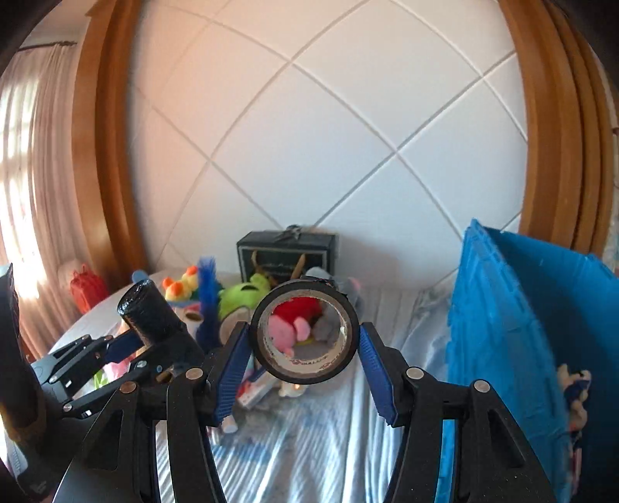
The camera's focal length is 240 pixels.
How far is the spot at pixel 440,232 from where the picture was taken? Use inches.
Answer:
23.9 in
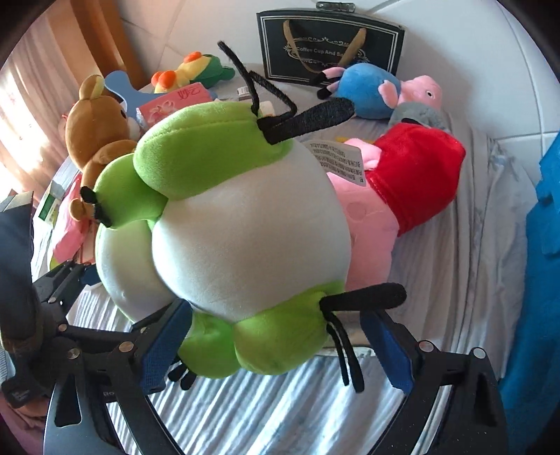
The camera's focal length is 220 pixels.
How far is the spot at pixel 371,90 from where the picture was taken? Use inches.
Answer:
8.7 in
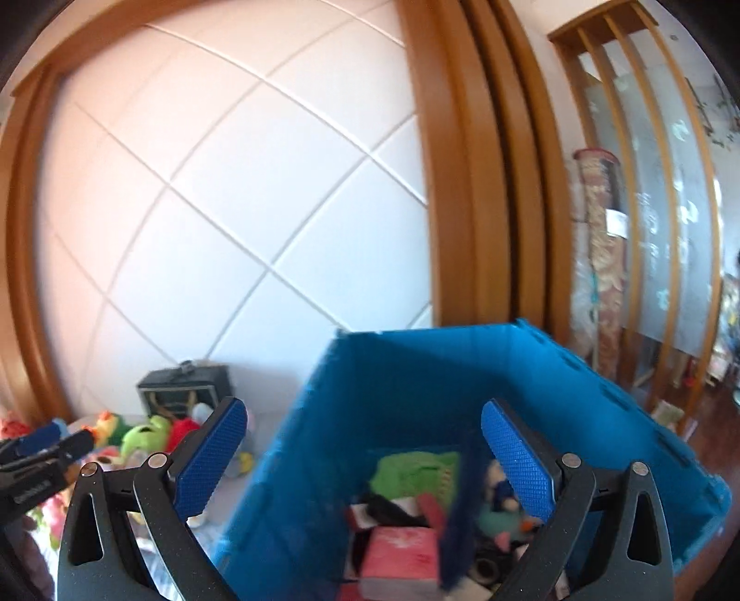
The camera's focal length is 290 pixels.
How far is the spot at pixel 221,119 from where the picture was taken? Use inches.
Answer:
24.5 in
